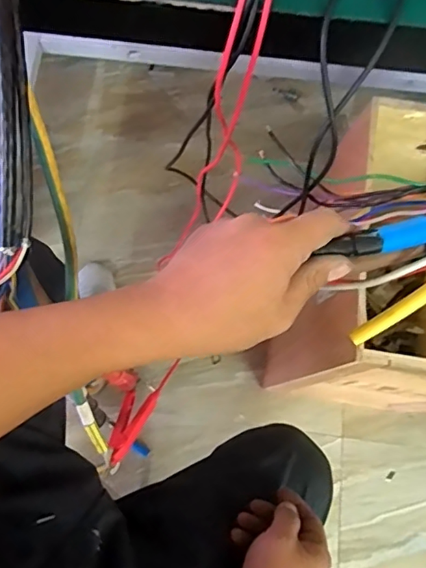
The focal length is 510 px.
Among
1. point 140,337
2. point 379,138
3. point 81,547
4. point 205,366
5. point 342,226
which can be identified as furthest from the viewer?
point 205,366

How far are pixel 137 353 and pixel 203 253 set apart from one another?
69mm

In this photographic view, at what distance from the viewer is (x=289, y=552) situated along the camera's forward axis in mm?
457

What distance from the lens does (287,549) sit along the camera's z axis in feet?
1.506

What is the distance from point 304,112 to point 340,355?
2.674ft

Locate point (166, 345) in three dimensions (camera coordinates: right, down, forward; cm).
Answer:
(-2.7, 3.5, 28.4)

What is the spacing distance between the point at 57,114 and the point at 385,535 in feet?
3.801

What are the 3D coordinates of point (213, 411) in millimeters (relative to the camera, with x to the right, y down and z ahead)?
(-5, 271, 1081)

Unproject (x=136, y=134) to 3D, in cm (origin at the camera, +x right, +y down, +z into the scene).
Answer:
(-19.3, -36.2, 124.7)

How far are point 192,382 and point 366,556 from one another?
1.558 ft

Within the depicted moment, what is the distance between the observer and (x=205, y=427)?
107.0 centimetres

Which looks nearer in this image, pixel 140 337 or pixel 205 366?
pixel 140 337

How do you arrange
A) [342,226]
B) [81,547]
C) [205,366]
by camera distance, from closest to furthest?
[342,226]
[81,547]
[205,366]

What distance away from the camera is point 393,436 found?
1.119 metres

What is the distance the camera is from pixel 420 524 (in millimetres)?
1083

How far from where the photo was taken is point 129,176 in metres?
1.201

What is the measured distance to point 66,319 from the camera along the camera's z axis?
0.275 m

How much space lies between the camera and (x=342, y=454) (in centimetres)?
108.8

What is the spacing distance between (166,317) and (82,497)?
0.274 metres

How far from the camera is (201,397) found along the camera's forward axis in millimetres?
1087

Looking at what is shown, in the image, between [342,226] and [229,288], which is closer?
[229,288]

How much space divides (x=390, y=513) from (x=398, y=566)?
0.315 ft
